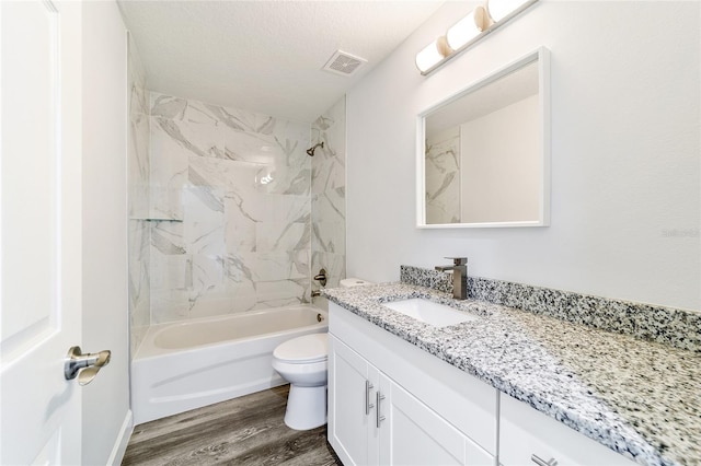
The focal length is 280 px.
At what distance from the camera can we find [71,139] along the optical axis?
1.95 ft

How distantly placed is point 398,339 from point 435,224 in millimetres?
721

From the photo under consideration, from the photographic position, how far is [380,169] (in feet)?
6.30

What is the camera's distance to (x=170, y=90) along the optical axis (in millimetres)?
2309

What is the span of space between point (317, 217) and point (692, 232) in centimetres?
257

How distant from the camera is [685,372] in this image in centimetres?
60

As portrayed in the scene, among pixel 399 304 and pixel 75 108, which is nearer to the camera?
pixel 75 108

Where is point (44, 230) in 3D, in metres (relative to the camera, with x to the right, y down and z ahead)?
(-0.57, -0.01, 0.51)

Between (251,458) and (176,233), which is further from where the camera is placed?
(176,233)

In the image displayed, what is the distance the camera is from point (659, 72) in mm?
767

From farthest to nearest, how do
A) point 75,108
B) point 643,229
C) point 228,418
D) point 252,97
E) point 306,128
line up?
point 306,128 → point 252,97 → point 228,418 → point 643,229 → point 75,108

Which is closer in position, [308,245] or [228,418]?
[228,418]

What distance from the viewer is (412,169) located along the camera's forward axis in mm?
1645

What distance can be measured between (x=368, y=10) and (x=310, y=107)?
4.16 ft

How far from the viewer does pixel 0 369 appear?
1.25ft

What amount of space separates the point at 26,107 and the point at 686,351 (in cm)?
150

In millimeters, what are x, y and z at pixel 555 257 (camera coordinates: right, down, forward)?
(733, 88, 986)

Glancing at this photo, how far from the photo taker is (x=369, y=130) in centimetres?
204

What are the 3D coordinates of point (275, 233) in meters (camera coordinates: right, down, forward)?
(-0.79, 0.01, 2.91)

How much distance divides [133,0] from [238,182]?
4.86 feet

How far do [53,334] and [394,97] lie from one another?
1861mm

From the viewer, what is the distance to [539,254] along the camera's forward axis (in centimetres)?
104

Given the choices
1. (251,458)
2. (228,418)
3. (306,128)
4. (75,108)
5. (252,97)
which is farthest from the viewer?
(306,128)
